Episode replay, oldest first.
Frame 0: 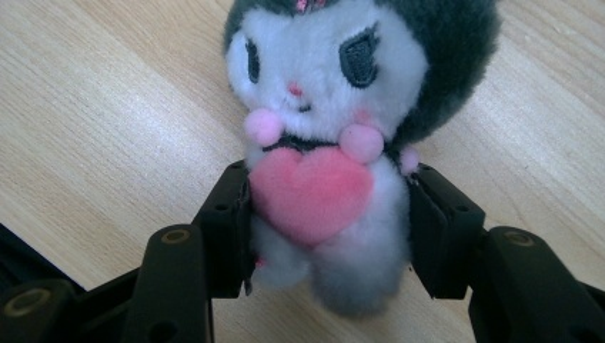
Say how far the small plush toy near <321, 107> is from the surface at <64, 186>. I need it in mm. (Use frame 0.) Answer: 120
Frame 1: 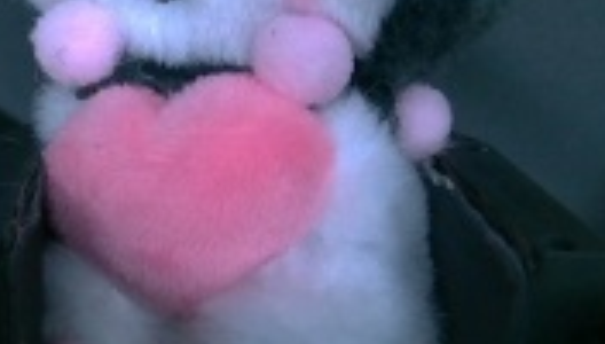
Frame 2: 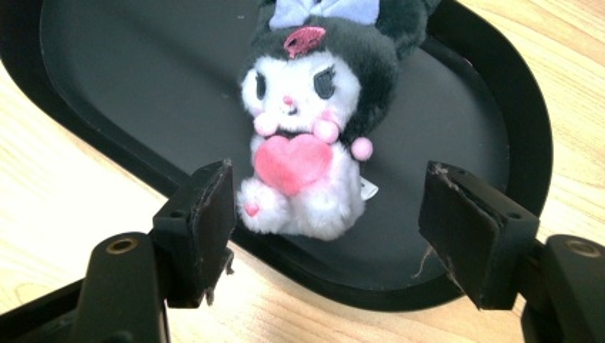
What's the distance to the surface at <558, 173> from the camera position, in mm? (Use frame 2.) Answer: 174
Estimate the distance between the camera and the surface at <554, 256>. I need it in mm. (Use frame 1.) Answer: 75
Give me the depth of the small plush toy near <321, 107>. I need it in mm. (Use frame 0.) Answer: 73
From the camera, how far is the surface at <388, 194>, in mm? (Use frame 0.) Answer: 77
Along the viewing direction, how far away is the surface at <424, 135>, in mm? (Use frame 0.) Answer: 75
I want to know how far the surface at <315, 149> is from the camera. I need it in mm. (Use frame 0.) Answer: 77
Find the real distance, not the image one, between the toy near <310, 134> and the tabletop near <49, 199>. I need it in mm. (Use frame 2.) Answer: 159
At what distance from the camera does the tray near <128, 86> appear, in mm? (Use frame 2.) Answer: 181
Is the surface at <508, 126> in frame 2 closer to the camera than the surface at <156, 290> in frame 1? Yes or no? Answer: No.
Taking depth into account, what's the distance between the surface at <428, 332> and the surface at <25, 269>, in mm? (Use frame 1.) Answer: 45
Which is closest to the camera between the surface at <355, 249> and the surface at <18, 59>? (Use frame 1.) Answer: surface at <355, 249>
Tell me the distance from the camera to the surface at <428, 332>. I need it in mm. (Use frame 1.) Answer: 88
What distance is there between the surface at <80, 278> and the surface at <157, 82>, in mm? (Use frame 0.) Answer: 91
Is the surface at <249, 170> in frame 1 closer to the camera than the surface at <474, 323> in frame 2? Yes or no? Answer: Yes.
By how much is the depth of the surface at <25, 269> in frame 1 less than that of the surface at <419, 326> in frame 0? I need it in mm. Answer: 51
